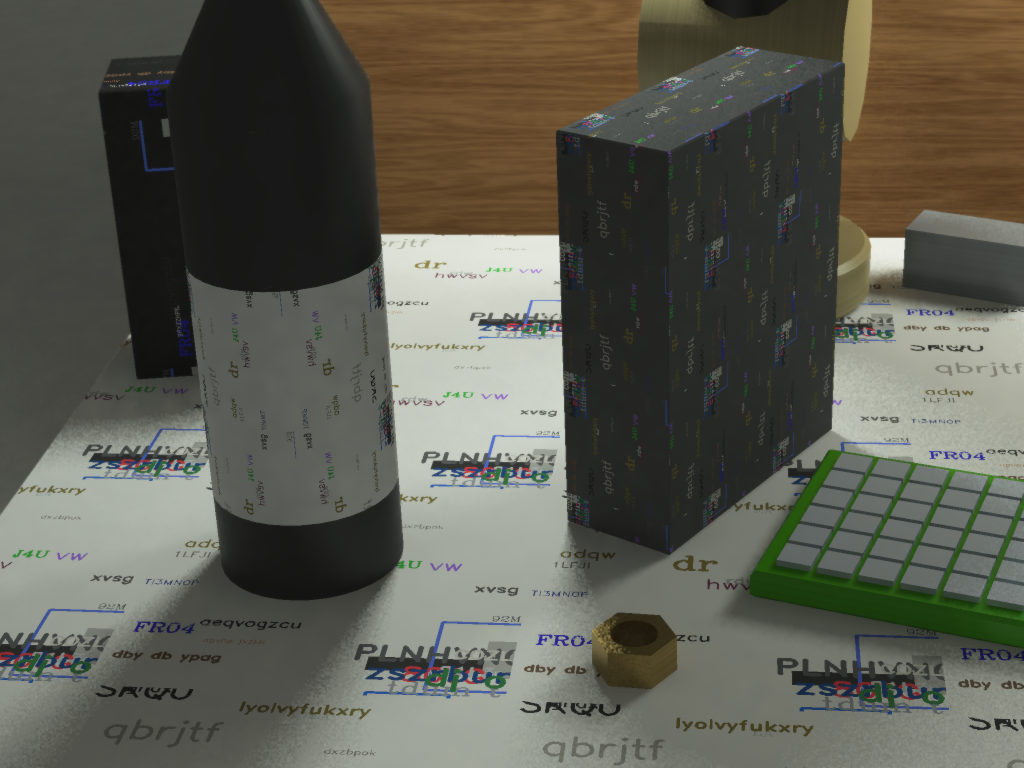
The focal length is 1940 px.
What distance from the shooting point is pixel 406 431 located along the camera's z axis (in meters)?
1.05

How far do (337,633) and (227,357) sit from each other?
134mm

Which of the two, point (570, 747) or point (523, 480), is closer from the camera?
point (570, 747)

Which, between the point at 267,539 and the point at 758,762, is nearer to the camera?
the point at 758,762

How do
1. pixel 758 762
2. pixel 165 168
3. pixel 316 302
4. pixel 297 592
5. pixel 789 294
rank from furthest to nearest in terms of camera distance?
pixel 165 168
pixel 789 294
pixel 297 592
pixel 316 302
pixel 758 762

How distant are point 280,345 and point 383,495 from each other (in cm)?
9.8

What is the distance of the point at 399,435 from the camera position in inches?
41.18

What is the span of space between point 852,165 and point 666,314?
0.76 metres

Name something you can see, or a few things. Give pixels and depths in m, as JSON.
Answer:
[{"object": "nut", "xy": [634, 650], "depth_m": 0.819}]

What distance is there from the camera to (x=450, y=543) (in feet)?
3.08

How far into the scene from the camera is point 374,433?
882mm

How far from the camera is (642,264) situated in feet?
2.84

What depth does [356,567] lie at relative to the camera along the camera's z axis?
0.90 metres

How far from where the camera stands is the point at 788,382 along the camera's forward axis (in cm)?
97.7

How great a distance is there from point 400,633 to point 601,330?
0.17 m

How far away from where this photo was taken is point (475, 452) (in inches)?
40.34

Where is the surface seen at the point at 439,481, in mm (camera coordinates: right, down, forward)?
(-37, 50, 997)

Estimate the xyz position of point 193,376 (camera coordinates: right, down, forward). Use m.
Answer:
(-0.185, -0.004, 1.124)
